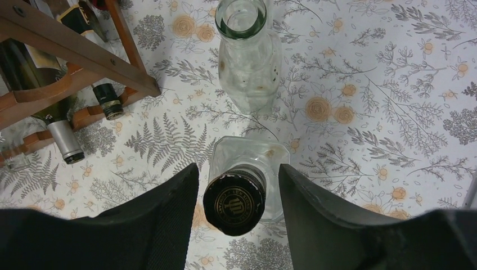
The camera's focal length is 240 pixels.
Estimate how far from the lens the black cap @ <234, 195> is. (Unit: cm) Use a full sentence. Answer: The black cap @ <234, 195> has a depth from the camera of 10.9 centimetres.
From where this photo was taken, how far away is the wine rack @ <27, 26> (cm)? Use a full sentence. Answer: Looking through the camera, the wine rack @ <27, 26> is about 18.1 centimetres away.
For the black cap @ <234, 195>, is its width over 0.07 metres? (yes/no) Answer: no
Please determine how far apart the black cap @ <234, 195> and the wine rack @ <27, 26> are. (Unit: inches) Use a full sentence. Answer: The 3D distance between the black cap @ <234, 195> and the wine rack @ <27, 26> comes to 8.0 inches.
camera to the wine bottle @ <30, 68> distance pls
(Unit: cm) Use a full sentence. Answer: From the lens, the wine bottle @ <30, 68> is about 36.2 centimetres away.
